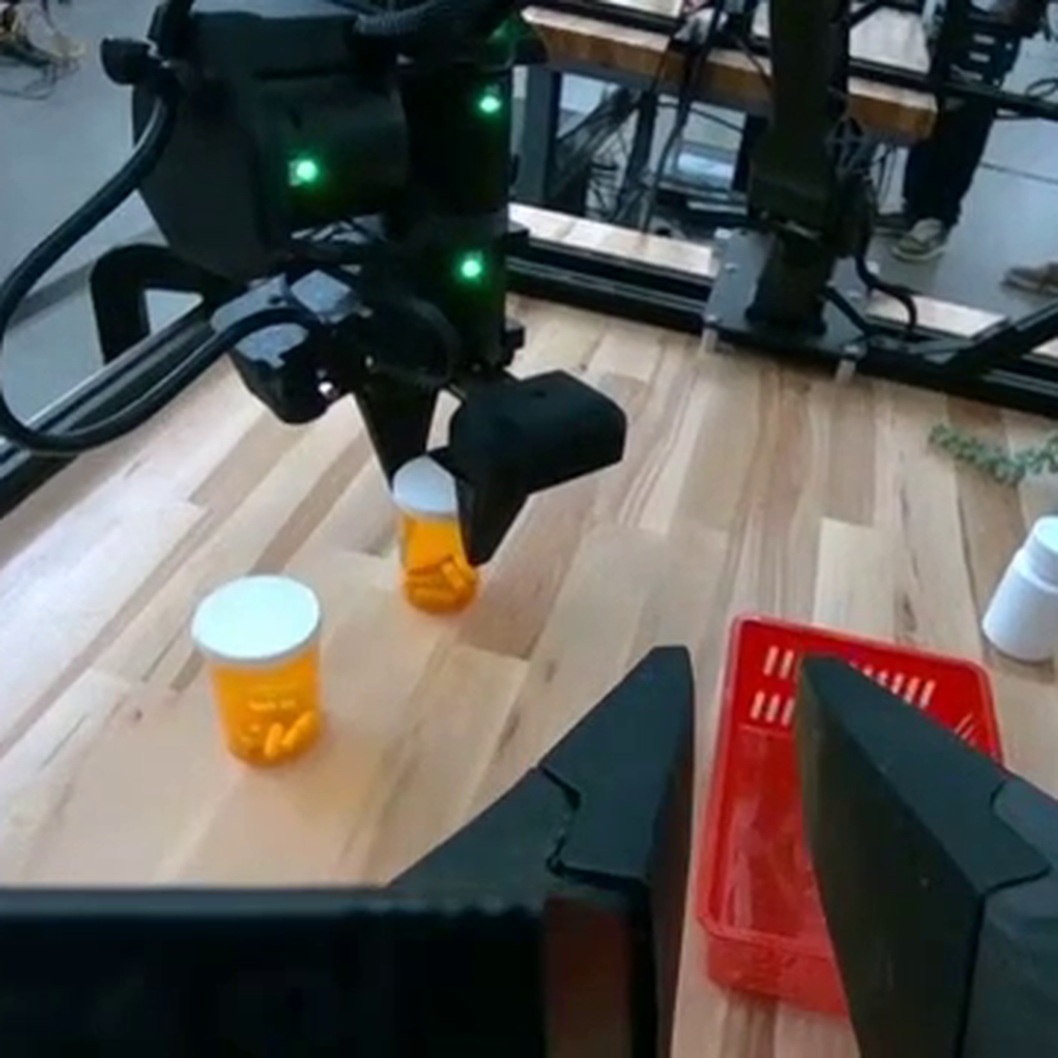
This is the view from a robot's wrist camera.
If you measured the pill bottle seen at (260, 615) with a tape, what would you get along its longest side?

Approximately 7.7 cm.

